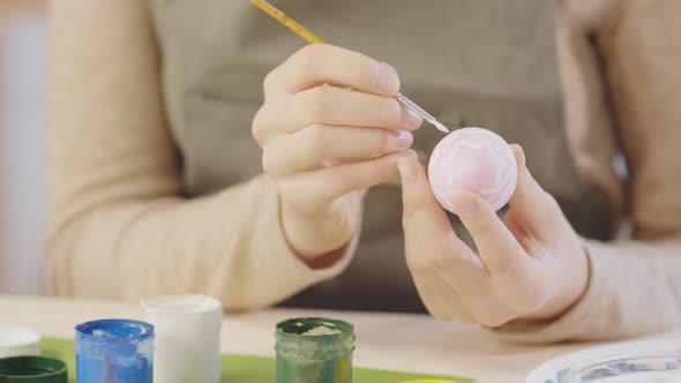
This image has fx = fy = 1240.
grip width for the pink painted egg seen at (473, 167): 0.044 m.
lens-to-pink painted egg seen at (473, 167) distance: 0.607 m.
